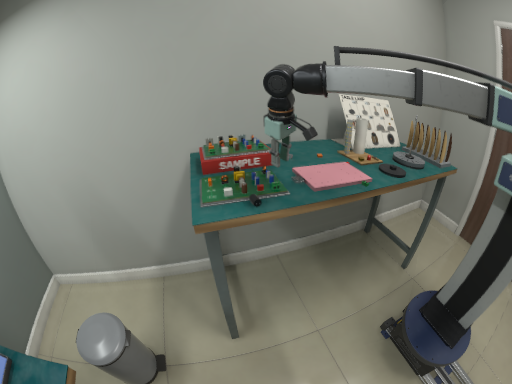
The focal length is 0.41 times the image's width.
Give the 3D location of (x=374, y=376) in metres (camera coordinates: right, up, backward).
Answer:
(0.568, -0.885, -0.622)

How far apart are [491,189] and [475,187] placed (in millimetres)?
174

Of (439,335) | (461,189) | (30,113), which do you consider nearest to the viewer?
(439,335)

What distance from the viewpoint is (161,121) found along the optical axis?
0.866m

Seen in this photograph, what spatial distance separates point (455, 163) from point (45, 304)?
355.1 centimetres

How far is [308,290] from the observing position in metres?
1.163

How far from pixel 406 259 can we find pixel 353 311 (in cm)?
57.1

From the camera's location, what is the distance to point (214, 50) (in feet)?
2.576

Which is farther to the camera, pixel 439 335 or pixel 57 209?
pixel 57 209

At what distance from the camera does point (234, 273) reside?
4.294 feet

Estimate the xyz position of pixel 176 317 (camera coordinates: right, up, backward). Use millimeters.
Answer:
(-450, -711, -995)

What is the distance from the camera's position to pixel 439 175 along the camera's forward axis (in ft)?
2.394

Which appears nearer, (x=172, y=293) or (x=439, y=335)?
(x=439, y=335)

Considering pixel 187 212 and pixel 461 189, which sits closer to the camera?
pixel 187 212

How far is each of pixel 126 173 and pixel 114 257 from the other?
603 mm

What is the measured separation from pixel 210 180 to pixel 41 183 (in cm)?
108.2

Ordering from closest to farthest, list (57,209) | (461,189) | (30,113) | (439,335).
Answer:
1. (439,335)
2. (30,113)
3. (57,209)
4. (461,189)

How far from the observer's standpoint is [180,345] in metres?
0.842

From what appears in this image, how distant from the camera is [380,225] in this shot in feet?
4.686

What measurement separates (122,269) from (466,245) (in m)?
2.892

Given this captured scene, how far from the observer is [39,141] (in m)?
0.663

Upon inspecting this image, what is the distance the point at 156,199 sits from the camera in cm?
102.7

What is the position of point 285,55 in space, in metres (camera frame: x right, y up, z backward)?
(0.144, 0.666, -0.878)
